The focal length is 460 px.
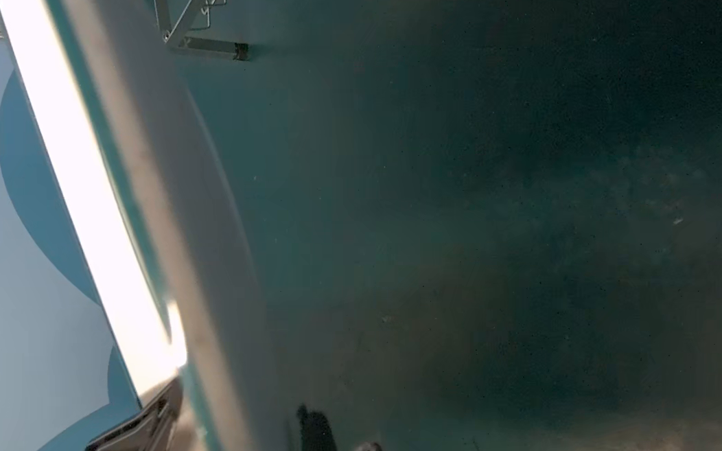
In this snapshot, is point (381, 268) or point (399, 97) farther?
point (381, 268)

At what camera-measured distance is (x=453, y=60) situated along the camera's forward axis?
0.266 meters

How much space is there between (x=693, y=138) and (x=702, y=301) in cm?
5.7

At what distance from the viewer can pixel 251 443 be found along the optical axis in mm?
68

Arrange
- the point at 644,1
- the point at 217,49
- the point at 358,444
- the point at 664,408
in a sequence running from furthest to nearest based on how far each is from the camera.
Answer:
1. the point at 217,49
2. the point at 358,444
3. the point at 664,408
4. the point at 644,1

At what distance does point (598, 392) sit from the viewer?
0.784 feet

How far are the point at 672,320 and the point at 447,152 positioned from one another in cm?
12.1

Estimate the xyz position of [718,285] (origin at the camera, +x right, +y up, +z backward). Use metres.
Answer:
(0.127, -0.019, -0.202)

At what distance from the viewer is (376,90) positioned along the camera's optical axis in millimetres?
310

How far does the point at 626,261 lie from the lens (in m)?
0.222

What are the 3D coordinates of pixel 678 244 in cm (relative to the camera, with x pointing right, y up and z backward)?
(11.8, -0.5, -20.8)

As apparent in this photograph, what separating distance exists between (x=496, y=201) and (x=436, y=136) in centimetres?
5.0

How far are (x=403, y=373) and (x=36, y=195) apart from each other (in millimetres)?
765

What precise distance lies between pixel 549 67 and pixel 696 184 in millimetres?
72

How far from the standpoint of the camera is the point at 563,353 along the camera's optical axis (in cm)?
24.8

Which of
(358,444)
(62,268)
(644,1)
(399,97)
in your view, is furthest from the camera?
(62,268)

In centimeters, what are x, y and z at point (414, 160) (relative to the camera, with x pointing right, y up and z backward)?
(3.0, 3.9, -29.6)

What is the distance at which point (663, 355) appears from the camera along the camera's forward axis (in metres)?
0.218

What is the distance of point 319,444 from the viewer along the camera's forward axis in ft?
0.287

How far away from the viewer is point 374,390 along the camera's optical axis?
13.75 inches

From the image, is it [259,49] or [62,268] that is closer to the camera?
[259,49]

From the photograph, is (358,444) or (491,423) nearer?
(491,423)

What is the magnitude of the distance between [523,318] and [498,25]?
5.47 inches
